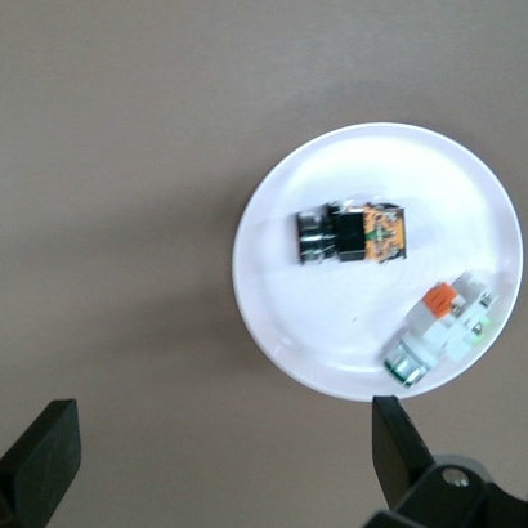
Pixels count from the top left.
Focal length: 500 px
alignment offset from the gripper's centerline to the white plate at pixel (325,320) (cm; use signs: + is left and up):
(-5.9, -2.7)
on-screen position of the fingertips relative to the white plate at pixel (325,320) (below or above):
below
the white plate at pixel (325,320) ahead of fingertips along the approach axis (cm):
17.7
